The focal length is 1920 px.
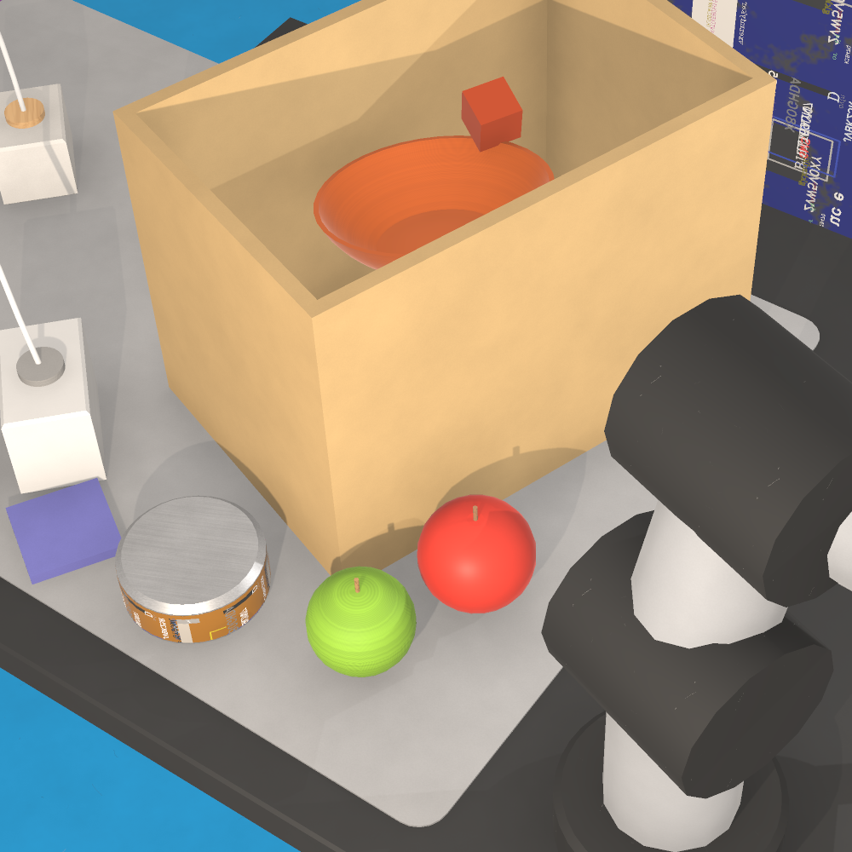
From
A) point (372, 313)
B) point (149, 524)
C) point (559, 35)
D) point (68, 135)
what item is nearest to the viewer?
point (372, 313)

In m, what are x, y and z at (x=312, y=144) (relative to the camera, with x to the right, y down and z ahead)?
(-0.067, -0.167, 1.138)

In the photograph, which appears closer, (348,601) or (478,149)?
(348,601)

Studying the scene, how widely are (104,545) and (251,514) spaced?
8.8cm

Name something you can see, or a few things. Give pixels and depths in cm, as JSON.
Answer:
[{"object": "block", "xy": [492, 113], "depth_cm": 111.7}, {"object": "can", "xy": [193, 569], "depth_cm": 106.5}]

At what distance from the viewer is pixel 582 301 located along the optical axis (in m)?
1.059

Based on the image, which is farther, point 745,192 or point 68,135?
point 68,135

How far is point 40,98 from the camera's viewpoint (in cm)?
132.8

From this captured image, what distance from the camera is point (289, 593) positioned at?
3.595ft

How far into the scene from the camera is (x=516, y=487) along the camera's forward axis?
1.136 m

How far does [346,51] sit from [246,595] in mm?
317

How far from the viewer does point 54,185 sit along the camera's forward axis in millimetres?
1323

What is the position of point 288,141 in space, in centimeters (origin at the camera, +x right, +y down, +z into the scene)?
(-8.1, -16.7, 112.4)

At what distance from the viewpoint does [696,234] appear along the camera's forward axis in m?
1.085

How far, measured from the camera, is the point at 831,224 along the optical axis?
1517 millimetres

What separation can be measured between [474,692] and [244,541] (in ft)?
0.507

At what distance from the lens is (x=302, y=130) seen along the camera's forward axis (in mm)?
1126

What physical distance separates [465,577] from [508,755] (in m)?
0.098
